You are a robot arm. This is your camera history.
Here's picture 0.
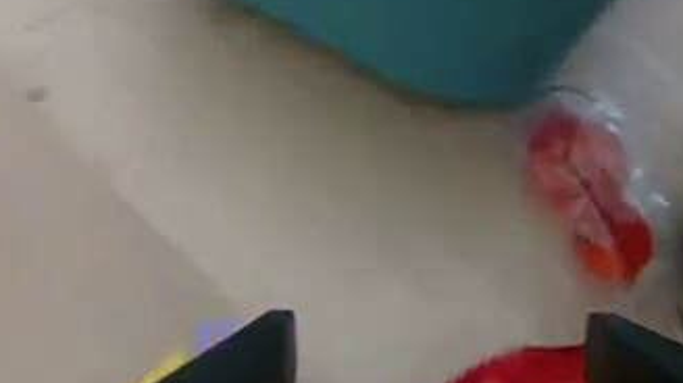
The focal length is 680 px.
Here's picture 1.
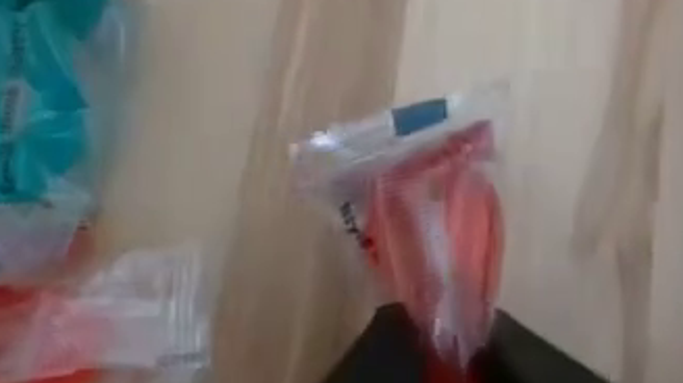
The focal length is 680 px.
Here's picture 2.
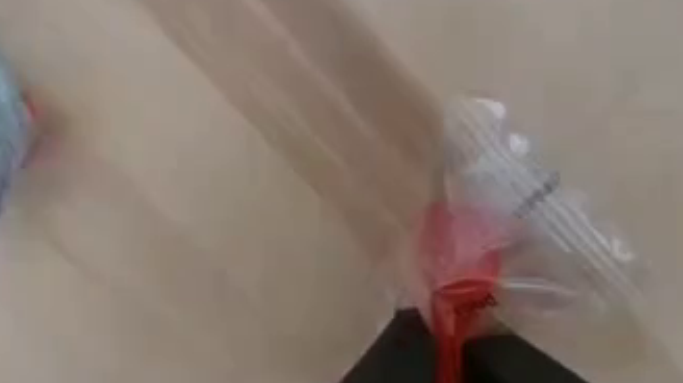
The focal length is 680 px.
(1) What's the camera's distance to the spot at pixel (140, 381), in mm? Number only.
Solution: 119
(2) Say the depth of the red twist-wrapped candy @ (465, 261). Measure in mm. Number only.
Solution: 111
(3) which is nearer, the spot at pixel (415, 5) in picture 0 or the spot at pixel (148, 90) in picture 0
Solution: spot at pixel (415, 5) in picture 0
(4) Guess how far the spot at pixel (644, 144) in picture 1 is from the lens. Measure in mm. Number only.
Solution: 108
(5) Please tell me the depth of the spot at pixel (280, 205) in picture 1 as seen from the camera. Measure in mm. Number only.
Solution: 106
